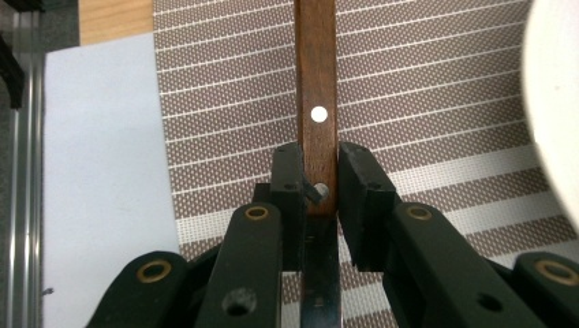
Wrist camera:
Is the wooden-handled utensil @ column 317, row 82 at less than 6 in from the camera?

Yes.

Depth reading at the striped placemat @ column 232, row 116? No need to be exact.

That's 6 in.

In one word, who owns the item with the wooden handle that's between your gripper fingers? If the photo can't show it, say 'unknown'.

Unknown

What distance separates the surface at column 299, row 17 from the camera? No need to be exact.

About 4 in.

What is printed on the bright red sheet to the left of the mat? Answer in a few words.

The sheet is white, not red.

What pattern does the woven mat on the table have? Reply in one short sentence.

It has pale stripes across a brownish-grey woven background.

